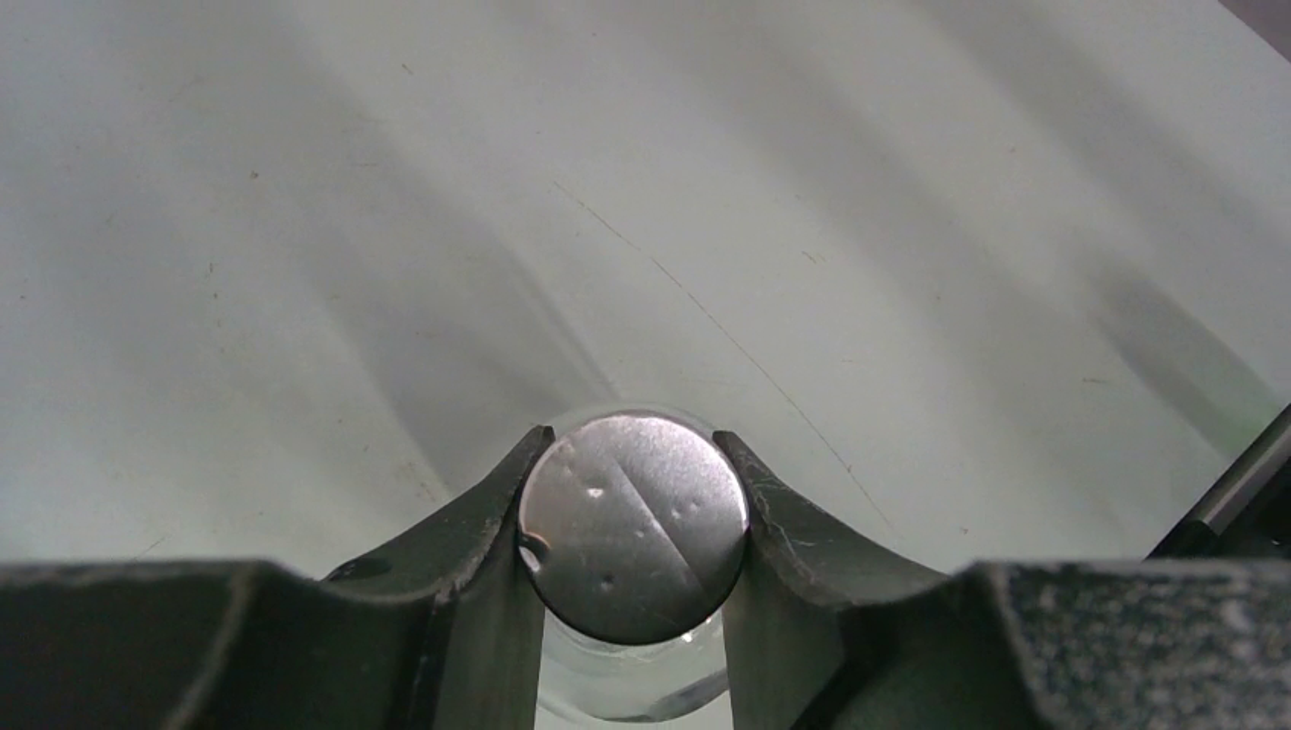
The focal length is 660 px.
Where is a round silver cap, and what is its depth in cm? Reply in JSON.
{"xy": [634, 508], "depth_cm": 10.2}
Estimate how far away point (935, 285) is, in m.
0.367
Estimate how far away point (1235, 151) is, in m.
0.409
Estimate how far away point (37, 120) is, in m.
0.355
